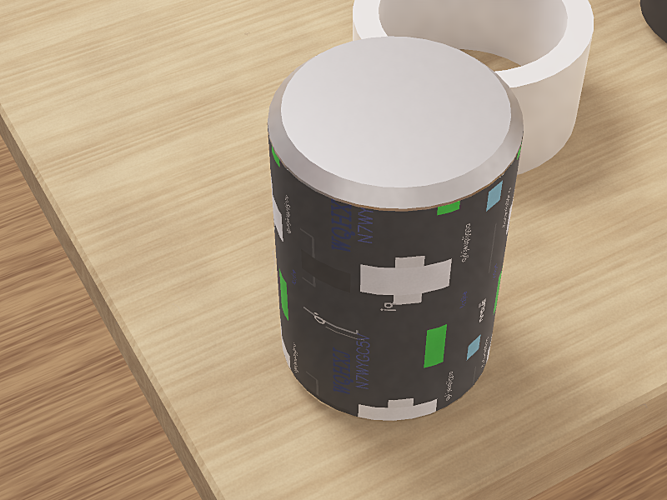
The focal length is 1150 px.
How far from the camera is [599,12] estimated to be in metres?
0.541

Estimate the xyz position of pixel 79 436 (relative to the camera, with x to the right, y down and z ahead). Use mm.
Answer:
(-330, 242, 1492)

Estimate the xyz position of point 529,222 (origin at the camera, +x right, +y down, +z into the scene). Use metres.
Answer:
(0.077, -0.011, 0.450)

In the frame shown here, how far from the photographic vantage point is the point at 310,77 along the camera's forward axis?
0.339 meters

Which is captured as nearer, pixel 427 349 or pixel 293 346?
pixel 427 349

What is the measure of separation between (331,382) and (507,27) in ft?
0.683

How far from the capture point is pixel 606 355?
0.406m

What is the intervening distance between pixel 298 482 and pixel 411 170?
0.391 feet

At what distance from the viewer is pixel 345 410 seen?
0.383 m

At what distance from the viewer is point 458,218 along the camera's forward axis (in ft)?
1.038

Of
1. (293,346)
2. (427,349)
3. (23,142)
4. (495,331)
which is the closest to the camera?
(427,349)

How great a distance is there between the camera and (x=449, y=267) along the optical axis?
1.084ft

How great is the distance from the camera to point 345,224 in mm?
317

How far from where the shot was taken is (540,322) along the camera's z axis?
416 millimetres

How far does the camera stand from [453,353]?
36.4 centimetres

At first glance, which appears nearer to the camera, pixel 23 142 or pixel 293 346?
pixel 293 346

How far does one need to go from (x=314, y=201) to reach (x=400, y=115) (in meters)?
0.036

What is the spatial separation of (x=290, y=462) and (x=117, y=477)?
3.688 feet

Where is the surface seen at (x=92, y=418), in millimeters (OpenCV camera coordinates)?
(-317, 222, 1510)

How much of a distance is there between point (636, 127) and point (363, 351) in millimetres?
195

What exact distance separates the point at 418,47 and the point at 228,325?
0.129 meters

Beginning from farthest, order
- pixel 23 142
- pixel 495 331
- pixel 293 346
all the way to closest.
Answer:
pixel 23 142
pixel 495 331
pixel 293 346
